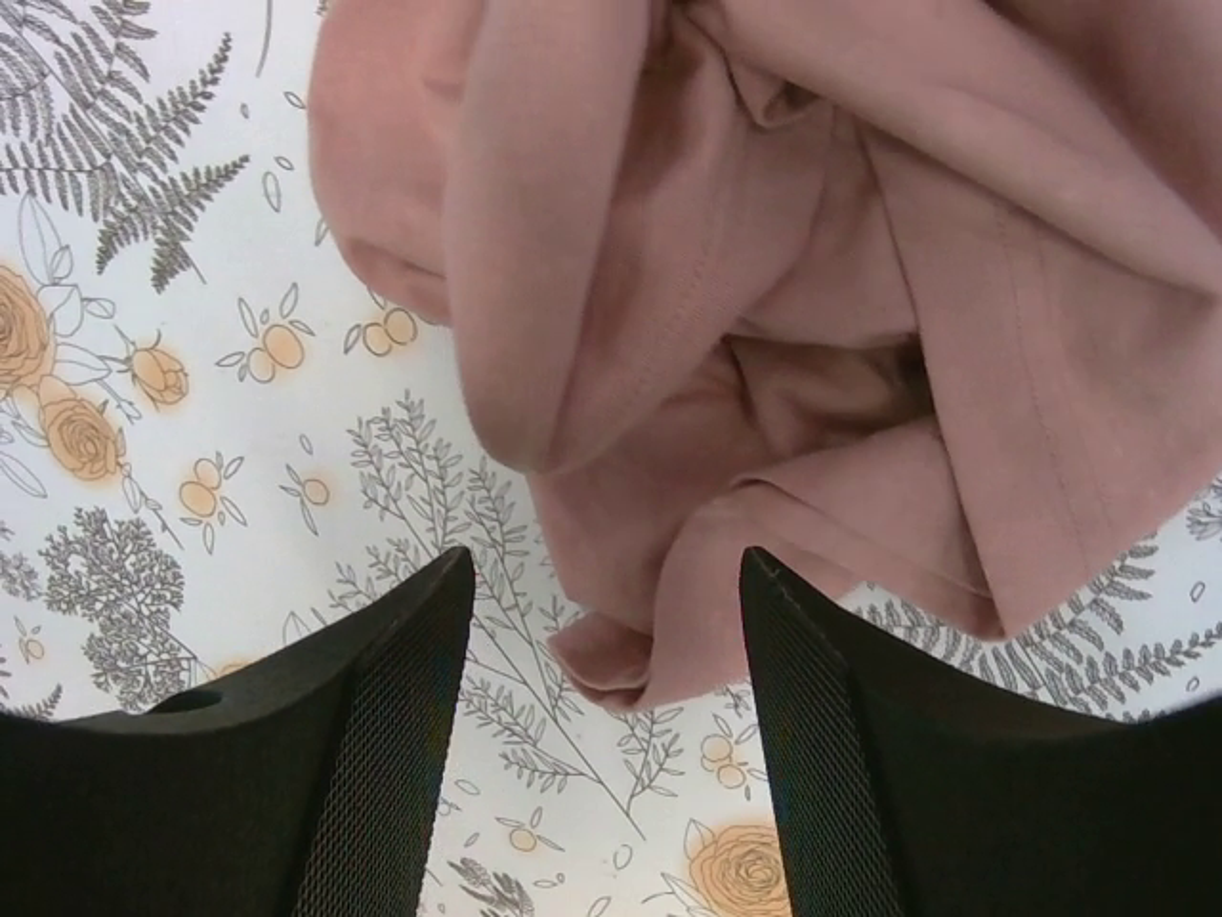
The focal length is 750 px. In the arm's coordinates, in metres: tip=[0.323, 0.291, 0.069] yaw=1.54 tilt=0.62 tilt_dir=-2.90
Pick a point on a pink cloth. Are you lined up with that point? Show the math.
Pink cloth: at (690, 224)
Spot straight below the gripper: (630, 514)
Gap right in the image ≈ 0.016 m
Gap up in the image ≈ 0.064 m
Image right, in the arm's axes = (cos(yaw), sin(yaw)) = (cos(1.54), sin(1.54)) = (0.031, 1.000)
Image up, in the arm's axes = (-sin(yaw), cos(yaw)) = (-1.000, 0.031)
Move = gap right * image right + gap up * image up = 0.016 * (0.031, 1.000) + 0.064 * (-1.000, 0.031) = (-0.064, 0.018) m
Target = tip + move = (0.323, 0.291) + (-0.064, 0.018) = (0.259, 0.309) m
Distance to move = sqrt((-0.064)^2 + 0.018^2) = 0.066 m
Lined up (within 0.02 m)? 0.066 >= 0.02, so no
